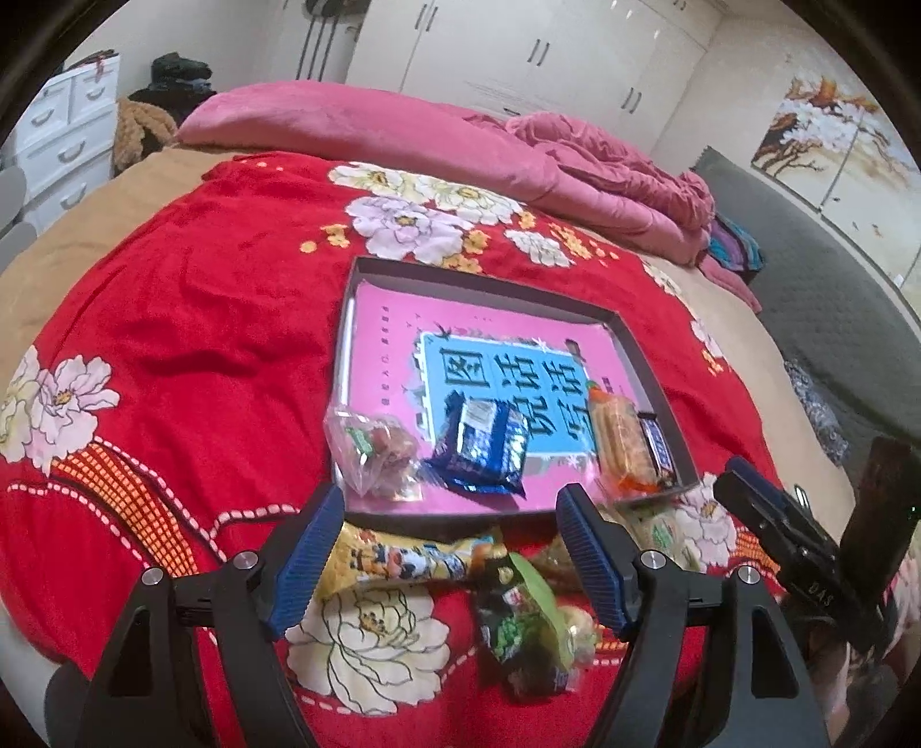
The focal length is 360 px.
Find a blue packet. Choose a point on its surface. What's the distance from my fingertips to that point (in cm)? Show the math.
Where the fingertips would meet: at (452, 487), depth ≈ 13.1 cm
Blue packet: at (484, 449), depth ≈ 22.0 cm
Forward = object depth - fingertip depth = 22.0 - 13.1 = 8.9 cm
Right of the fingertips ≈ 2.0 cm
Down from the fingertips ≈ 0.0 cm
Straight-line distance = sqrt(forward^2 + right^2 + down^2) = sqrt(8.9^2 + 2.0^2 + 0.0^2) = 9.1 cm
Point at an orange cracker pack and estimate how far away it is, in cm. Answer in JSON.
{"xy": [625, 443], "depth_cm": 26.5}
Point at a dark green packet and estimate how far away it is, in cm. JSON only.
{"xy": [524, 622], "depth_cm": 16.0}
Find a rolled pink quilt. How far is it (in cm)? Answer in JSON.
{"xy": [461, 138], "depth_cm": 56.5}
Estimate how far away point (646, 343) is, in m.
0.41
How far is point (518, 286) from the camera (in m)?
0.35
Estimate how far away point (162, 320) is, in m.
0.21
